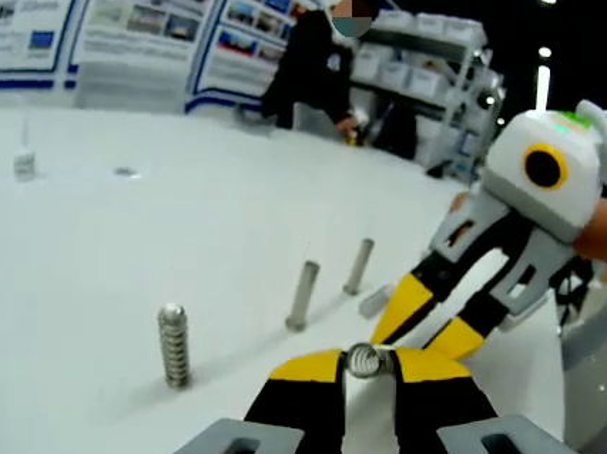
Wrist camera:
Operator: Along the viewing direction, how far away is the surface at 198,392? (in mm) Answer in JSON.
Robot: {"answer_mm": 154}
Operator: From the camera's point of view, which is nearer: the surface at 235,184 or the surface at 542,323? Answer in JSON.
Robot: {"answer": "surface at 542,323"}
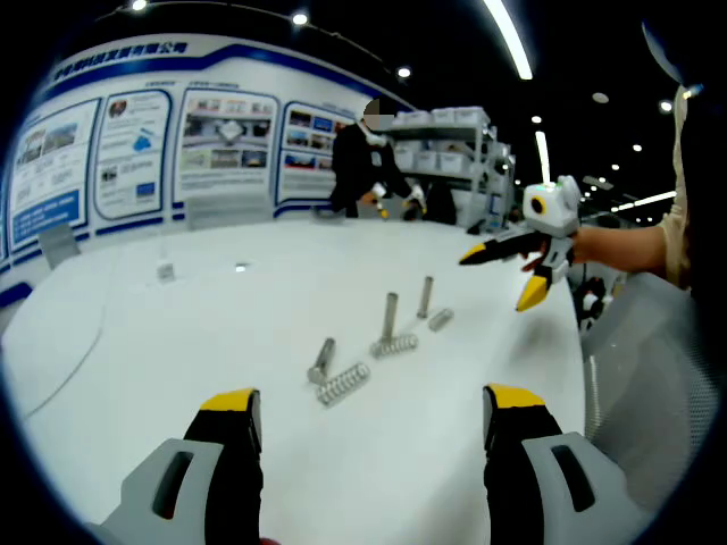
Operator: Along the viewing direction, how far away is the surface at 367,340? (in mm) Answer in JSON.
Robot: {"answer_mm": 265}
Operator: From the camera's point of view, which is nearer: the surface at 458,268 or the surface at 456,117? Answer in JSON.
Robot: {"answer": "surface at 458,268"}
